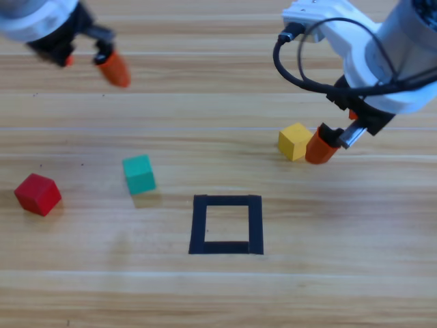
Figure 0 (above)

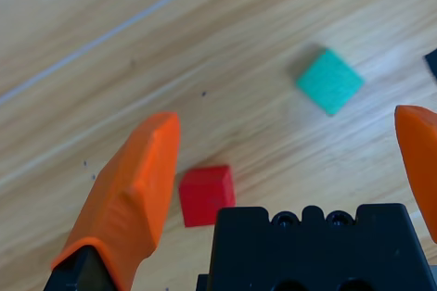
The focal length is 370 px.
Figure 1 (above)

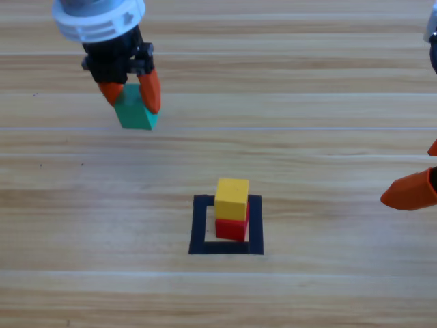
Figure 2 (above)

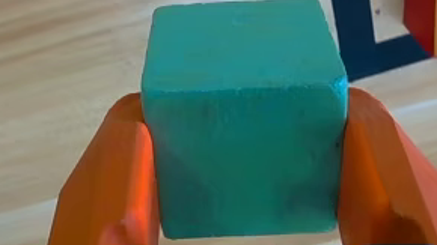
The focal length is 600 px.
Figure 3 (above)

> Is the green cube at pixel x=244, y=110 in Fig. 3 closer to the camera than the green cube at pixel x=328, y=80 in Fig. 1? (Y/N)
Y
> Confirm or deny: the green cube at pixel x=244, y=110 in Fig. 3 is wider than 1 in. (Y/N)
Y
